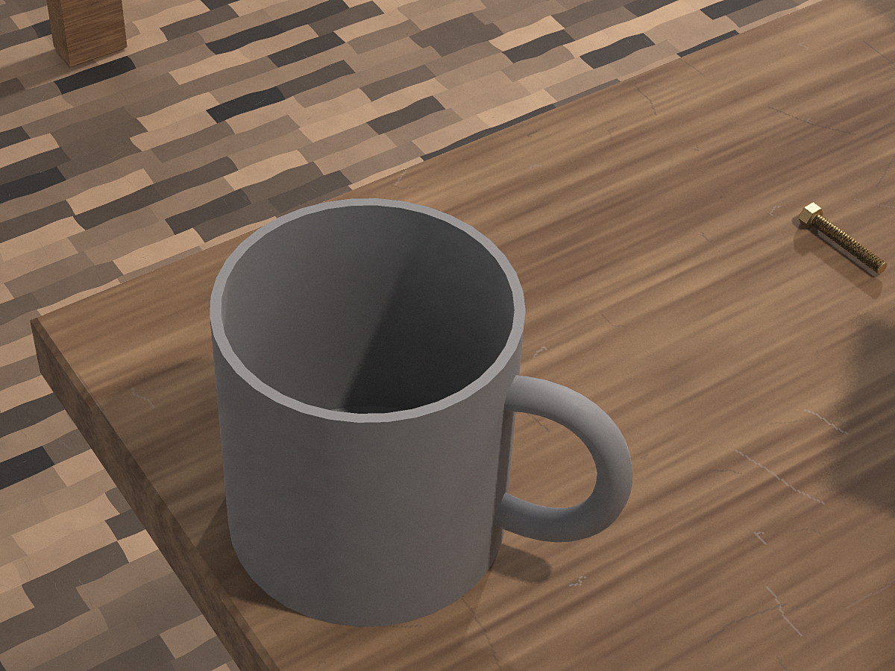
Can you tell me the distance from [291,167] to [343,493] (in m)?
1.409

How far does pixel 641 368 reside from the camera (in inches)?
23.19

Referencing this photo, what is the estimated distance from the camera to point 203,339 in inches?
23.28

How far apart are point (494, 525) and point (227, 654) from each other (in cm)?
96.3

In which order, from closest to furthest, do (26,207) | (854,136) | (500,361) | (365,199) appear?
(500,361) → (365,199) → (854,136) → (26,207)

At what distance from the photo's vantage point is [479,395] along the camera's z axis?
460 millimetres

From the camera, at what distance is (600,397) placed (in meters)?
0.580

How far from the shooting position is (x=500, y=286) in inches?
19.46

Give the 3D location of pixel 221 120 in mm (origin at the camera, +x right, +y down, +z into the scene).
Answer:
(-244, -232, 1905)

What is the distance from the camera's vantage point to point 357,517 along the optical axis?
0.477 m

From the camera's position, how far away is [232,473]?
49.9cm

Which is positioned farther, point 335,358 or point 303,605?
point 335,358

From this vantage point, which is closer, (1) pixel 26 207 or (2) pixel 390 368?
(2) pixel 390 368

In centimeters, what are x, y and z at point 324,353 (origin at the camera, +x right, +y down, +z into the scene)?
(-3.8, 0.6, 54.6)

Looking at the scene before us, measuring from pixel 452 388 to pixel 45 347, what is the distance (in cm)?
14.4

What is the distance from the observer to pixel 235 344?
0.504 m

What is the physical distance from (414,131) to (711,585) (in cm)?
141.0
